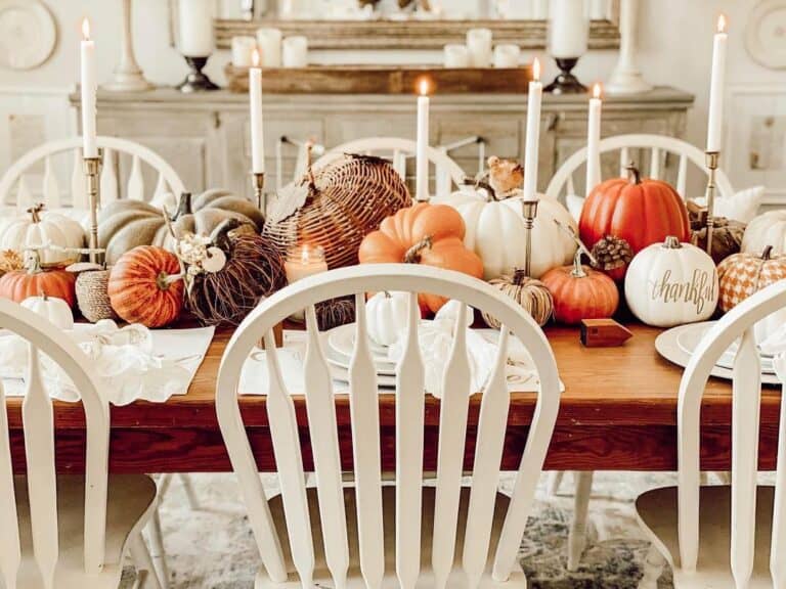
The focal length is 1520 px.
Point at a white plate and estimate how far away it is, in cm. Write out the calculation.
Position in the image: (684, 357)
Endpoints: (655, 340), (779, 384)
Span in pixels = √((779 - 655)² + (384 - 340)²) = 132 px
Actual span ≈ 21.2 cm
Distance from the camera = focal length · actual span / span in pixels = 1520 · 21.2 / 132 = 244.1 cm
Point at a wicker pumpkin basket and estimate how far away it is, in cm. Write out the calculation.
Position in the image: (337, 207)
Endpoints: (268, 238), (400, 178)
Span in pixels = √((400 - 268)² + (238 - 178)²) = 145 px
Actual span ≈ 25.9 cm
Distance from the camera = focal length · actual span / span in pixels = 1520 · 25.9 / 145 = 271.5 cm
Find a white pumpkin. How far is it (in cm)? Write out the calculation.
Position in the image: (510, 232)
Endpoints: (432, 199), (575, 252)
Span in pixels = √((575 - 432)² + (252 - 199)²) = 153 px
Actual span ≈ 27.2 cm
Distance from the camera = focal length · actual span / span in pixels = 1520 · 27.2 / 153 = 270.2 cm
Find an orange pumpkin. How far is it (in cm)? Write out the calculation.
Position in the image: (423, 243)
Endpoints: (366, 235), (482, 262)
Span in pixels = √((482 - 366)² + (262 - 235)²) = 119 px
Actual span ≈ 20.4 cm
Distance from the camera = focal length · actual span / span in pixels = 1520 · 20.4 / 119 = 260.6 cm
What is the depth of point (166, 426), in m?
2.275
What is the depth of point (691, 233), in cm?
284.9
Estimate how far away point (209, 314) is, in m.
2.578
